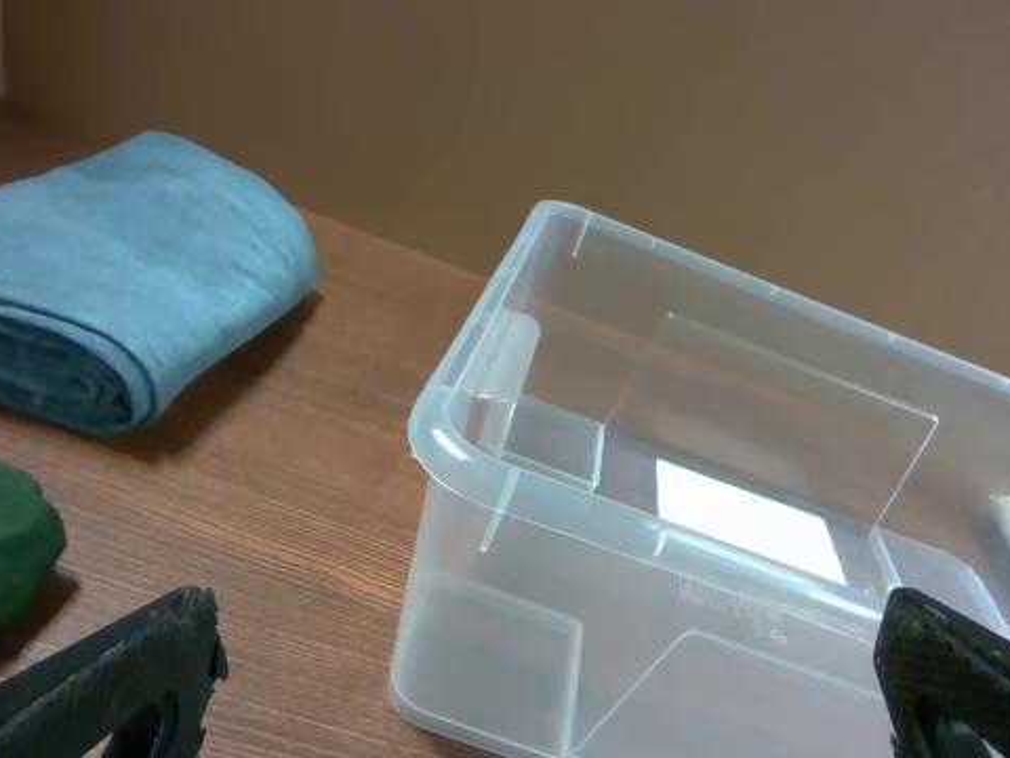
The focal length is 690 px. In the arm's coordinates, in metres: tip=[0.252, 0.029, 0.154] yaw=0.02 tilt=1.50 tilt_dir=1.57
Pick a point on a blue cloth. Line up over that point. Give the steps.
Blue cloth: pixel (89, 274)
Spot straight below the gripper: below the image
Error right in the image ≈ -0.202 m
Error up in the image ≈ 0.249 m
Image right, in the arm's axes = (cos(yaw), sin(yaw)) = (cos(0.02), sin(0.02)) = (1.000, 0.020)
Image up, in the arm's axes = (-sin(yaw), cos(yaw)) = (-0.020, 1.000)
Move = error right * image right + error up * image up = -0.202 * (1.000, 0.020) + 0.249 * (-0.020, 1.000) = (-0.207, 0.245) m
Target = tip + move = (0.252, 0.029) + (-0.207, 0.245) = (0.045, 0.274) m
Distance to move = sqrt((-0.207)^2 + 0.245^2) = 0.321 m
Lined up before the move (within 0.02 m)? 0.321 >= 0.02, so no
